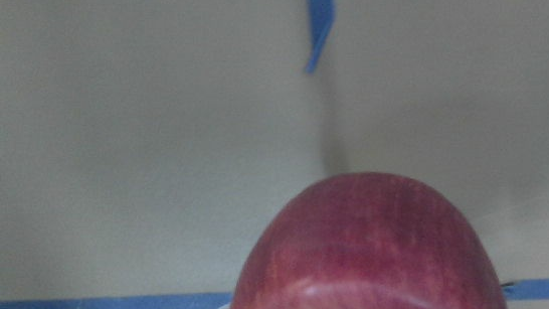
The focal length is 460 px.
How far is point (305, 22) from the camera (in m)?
0.189
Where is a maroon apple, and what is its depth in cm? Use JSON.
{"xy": [369, 295], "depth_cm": 10.3}
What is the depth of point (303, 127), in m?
0.202
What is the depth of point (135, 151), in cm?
21.5
